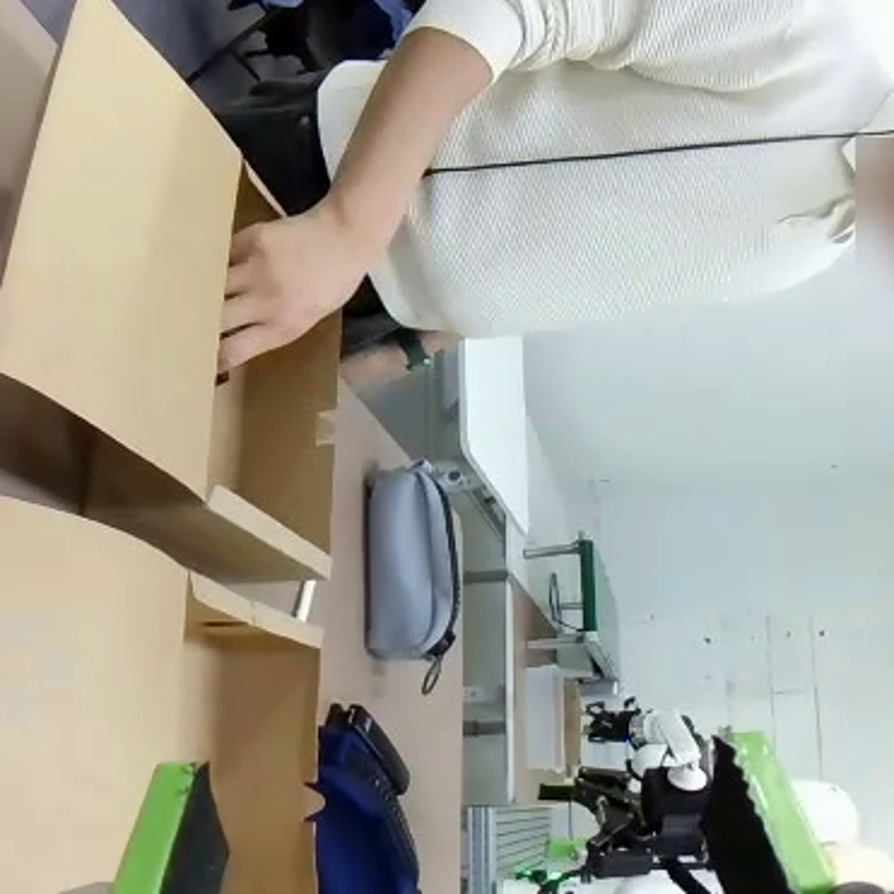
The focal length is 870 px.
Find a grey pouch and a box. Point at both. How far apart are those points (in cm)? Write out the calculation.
Grey pouch: pixel (413, 555), depth ≈ 95.1 cm
Box: pixel (114, 133), depth ≈ 37.1 cm
Gap across the image ≈ 25.1 cm
Depth gap = 95.1 - 37.1 = 58.0 cm
Distance = √(gap across the image² + depth gap²) = √(25.1² + 58.0²) = 63.2 cm
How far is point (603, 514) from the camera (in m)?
4.071
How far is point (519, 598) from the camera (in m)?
2.232
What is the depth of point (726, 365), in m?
3.262
